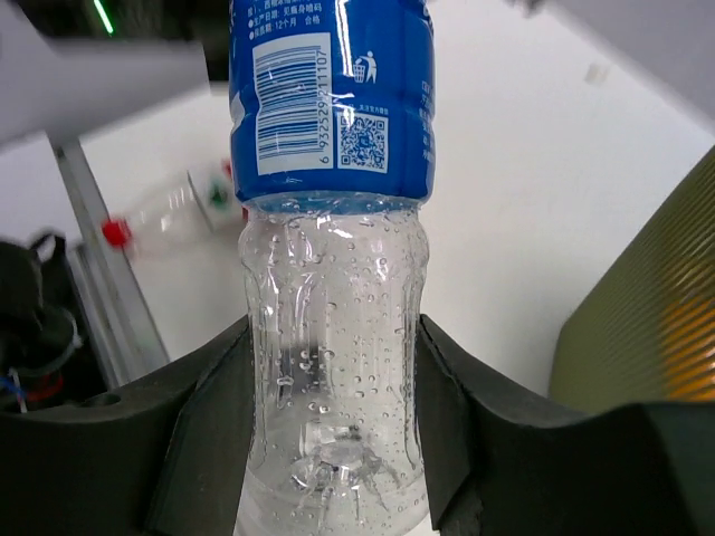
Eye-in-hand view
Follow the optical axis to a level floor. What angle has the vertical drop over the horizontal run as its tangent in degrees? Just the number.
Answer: 61
